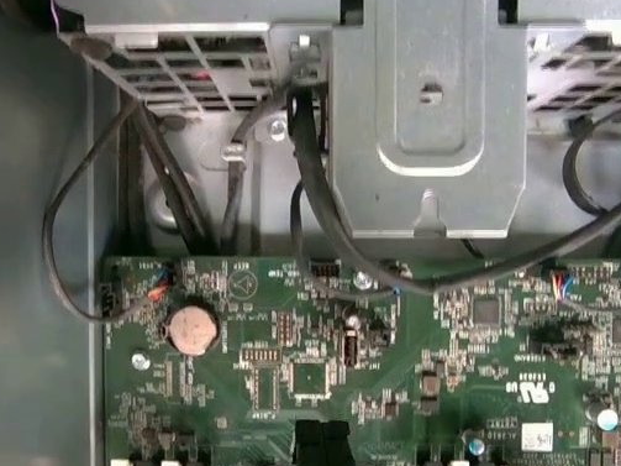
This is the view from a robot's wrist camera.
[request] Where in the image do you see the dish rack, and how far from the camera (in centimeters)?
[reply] There isn't a dish rack in this view.
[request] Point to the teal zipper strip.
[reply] I don't see a teal zipper strip.
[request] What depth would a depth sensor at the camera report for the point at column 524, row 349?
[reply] It's roughly 20.6 cm from the lens.
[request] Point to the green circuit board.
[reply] column 308, row 367
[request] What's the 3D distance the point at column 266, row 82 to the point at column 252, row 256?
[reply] They're about 8.0 cm apart.
